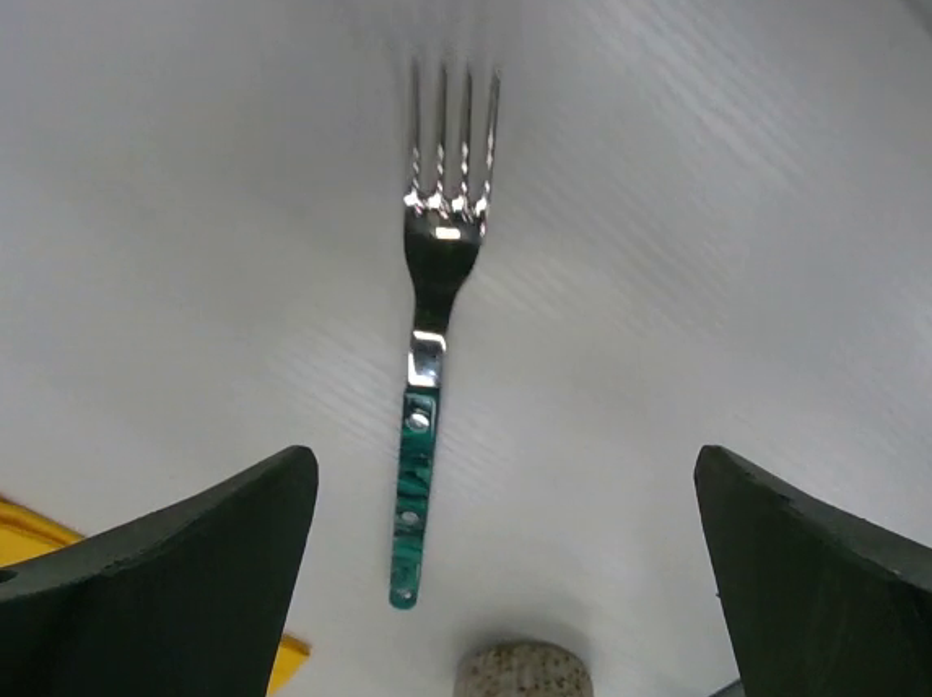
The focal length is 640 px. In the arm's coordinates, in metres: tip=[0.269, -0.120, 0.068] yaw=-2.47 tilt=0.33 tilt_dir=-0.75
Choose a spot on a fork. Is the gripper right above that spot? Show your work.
Fork: pixel (446, 223)
Going straight down, the gripper lands at: (517, 324)
Offset right in the picture ≈ -0.021 m
Offset up in the picture ≈ 0.033 m
Picture right, in the arm's axes = (cos(yaw), sin(yaw)) = (cos(-2.47), sin(-2.47)) = (-0.783, -0.622)
Picture up, in the arm's axes = (-sin(yaw), cos(yaw)) = (0.622, -0.783)
Move = offset right · picture right + offset up · picture up = -0.021 · (-0.783, -0.622) + 0.033 · (0.622, -0.783) = (0.037, -0.013) m
New position = tip + move = (0.269, -0.120) + (0.037, -0.013) = (0.306, -0.133) m
Length of the move = √(0.037² + (-0.013)²) = 0.039 m
Lined up (within 0.02 m)? 0.039 ≥ 0.02, so no
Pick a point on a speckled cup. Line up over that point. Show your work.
Speckled cup: pixel (522, 696)
Going straight down, the gripper lands at: (517, 324)
Offset right in the picture ≈ 0.007 m
Offset up in the picture ≈ -0.159 m
Picture right, in the arm's axes = (cos(yaw), sin(yaw)) = (cos(-2.47), sin(-2.47)) = (-0.783, -0.622)
Picture up, in the arm's axes = (-sin(yaw), cos(yaw)) = (0.622, -0.783)
Move = offset right · picture right + offset up · picture up = 0.007 · (-0.783, -0.622) + (-0.159) · (0.622, -0.783) = (-0.104, 0.120) m
New position = tip + move = (0.269, -0.120) + (-0.104, 0.120) = (0.165, 0.000) m
Length of the move = √((-0.104)² + 0.120²) = 0.159 m
Lined up before moving (within 0.02 m)? 0.159 ≥ 0.02, so no
